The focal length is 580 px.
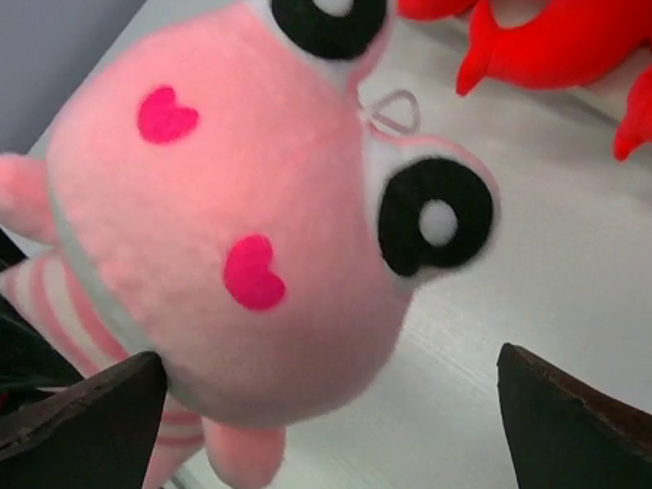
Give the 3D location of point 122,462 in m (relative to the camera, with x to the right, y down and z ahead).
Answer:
(-0.043, 0.046, 0.120)

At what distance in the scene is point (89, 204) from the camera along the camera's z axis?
13.9 centimetres

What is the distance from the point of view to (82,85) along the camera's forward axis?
87.0 centimetres

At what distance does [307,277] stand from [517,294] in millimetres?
341

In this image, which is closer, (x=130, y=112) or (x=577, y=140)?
(x=130, y=112)

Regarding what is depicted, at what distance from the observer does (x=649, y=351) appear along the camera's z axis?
1.245ft

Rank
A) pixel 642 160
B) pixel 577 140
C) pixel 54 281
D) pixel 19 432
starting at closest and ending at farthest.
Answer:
pixel 19 432
pixel 54 281
pixel 642 160
pixel 577 140

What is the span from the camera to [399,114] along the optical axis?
1.843 ft

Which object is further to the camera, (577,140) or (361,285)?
(577,140)

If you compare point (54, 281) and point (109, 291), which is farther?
point (54, 281)

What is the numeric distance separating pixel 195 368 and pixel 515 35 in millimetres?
353

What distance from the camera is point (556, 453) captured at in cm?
10.2

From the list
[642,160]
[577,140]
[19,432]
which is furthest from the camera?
[577,140]

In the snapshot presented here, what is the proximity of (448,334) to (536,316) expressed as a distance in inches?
2.67

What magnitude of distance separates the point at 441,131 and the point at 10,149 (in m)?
0.637

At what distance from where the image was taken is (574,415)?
0.094 metres

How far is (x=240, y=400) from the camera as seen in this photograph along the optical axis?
0.146 meters

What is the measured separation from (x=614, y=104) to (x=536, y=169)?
8.9 cm

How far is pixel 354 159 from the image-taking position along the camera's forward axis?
0.138 m

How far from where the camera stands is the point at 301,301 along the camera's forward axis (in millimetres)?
134

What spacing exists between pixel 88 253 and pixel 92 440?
0.166 feet

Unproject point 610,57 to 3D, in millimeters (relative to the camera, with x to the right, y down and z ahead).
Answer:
(190, -124, 382)

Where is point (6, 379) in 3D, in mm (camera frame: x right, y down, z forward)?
(-120, 51, 217)
